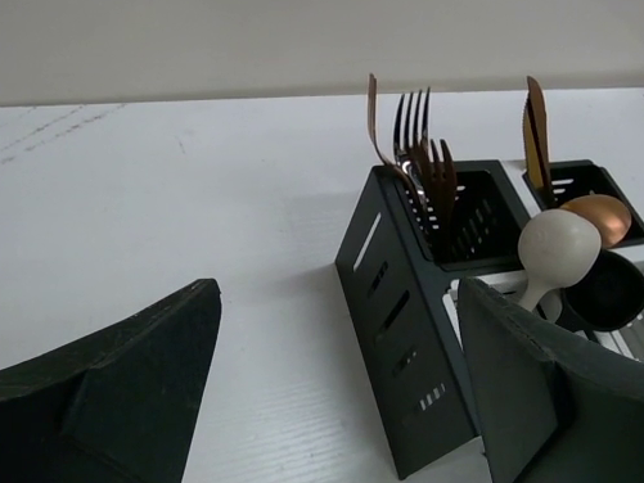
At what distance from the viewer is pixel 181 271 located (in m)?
0.422

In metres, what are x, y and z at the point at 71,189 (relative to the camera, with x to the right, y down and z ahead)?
(-0.216, -0.045, 0.446)

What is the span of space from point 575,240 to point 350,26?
0.345 m

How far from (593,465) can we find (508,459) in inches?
1.49

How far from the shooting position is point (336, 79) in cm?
57.6

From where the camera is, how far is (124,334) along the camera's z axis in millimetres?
102

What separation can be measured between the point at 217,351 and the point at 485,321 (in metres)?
0.306

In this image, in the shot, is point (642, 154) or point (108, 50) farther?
point (642, 154)

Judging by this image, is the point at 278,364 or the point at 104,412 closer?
the point at 104,412

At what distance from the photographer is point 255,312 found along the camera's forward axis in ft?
1.355

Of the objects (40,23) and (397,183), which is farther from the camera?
(40,23)

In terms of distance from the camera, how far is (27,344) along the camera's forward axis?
36.7cm

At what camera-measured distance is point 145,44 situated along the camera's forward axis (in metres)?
0.470

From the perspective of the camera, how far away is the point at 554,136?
24.82 inches

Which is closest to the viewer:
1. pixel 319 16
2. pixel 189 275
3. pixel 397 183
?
pixel 397 183

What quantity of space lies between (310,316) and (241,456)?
120mm

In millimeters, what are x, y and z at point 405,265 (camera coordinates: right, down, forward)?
(53, 15, 318)

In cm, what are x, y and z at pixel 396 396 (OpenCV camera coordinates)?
(5.2, 10.8, 35.1)

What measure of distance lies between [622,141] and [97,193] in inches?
25.50

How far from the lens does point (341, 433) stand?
372mm

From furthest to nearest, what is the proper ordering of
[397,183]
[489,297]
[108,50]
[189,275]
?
[108,50], [189,275], [397,183], [489,297]

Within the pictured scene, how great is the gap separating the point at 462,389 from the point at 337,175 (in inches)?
11.51

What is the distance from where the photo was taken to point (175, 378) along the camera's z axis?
0.116 metres
